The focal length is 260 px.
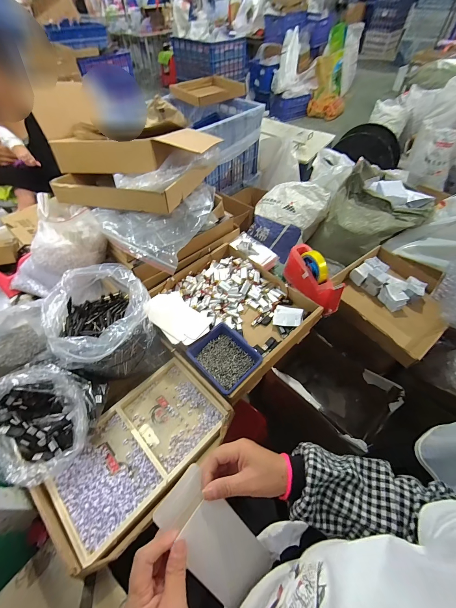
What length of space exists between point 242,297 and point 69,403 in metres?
0.487

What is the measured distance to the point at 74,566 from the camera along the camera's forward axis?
38.7 cm

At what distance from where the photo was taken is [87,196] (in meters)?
0.706

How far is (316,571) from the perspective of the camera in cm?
22.3

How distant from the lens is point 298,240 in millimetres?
1472

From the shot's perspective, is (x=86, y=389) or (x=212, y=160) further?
(x=212, y=160)

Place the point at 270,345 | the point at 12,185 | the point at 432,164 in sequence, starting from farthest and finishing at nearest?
the point at 432,164 > the point at 12,185 > the point at 270,345

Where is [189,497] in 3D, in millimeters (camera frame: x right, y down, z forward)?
(-46, 233, 308)

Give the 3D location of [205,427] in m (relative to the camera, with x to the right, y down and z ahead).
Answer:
(-0.048, 0.262, 0.542)

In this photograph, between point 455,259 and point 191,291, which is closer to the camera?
point 191,291

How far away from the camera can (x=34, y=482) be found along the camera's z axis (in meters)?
0.444

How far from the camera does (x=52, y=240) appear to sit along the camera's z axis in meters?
0.654

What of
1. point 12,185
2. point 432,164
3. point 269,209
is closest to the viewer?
point 12,185

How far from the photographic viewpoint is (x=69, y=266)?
69.1 centimetres

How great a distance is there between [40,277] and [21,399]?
0.334m

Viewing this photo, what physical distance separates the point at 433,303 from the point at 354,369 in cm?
37.0

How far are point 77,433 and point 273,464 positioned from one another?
0.384 meters

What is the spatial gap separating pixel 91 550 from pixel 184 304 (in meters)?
0.498

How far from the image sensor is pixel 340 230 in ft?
4.559

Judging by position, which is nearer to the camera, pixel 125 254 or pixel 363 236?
pixel 125 254

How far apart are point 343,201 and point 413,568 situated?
4.944 feet

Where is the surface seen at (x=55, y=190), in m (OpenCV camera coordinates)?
(-0.480, -0.317, 0.713)

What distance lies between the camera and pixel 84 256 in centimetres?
70.4
